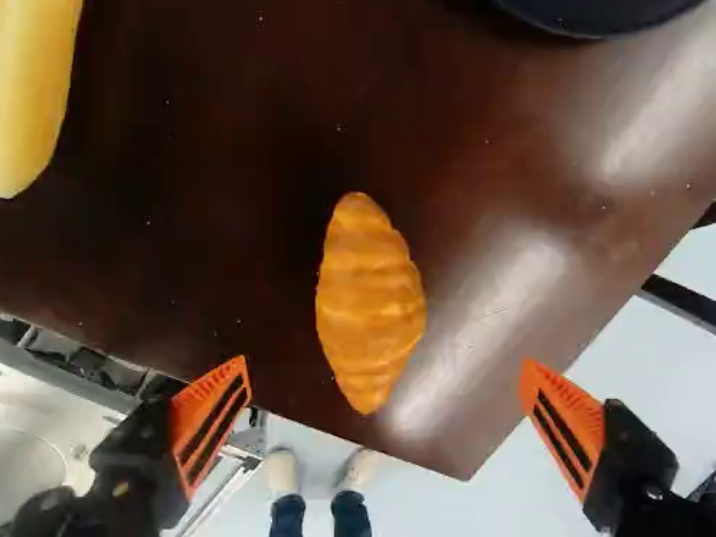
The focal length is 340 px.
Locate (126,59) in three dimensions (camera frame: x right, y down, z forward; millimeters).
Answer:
(-109, -98, 176)

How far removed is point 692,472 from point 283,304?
2.55m

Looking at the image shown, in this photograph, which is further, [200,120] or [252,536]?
[252,536]

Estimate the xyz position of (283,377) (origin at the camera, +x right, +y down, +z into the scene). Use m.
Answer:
(-0.052, 0.077, 0.240)

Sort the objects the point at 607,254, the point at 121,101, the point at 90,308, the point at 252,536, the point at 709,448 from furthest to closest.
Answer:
1. the point at 709,448
2. the point at 252,536
3. the point at 607,254
4. the point at 90,308
5. the point at 121,101

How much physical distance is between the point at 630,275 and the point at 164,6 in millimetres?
336

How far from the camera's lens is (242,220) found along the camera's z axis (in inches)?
8.06

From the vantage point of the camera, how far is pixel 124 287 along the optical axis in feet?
0.68

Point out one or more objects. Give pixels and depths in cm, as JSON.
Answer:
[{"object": "croissant", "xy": [370, 303], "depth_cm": 18.6}]

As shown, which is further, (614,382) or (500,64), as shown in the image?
(614,382)

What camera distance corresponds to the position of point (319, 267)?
21.8 centimetres

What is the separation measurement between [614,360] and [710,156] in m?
1.40

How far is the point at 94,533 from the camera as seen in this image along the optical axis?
0.331 feet

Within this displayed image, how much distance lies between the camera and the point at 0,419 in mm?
412

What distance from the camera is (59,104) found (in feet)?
0.51

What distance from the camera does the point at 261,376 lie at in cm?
23.7

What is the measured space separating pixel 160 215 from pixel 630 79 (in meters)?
0.29

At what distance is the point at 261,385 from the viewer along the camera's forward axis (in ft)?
0.78
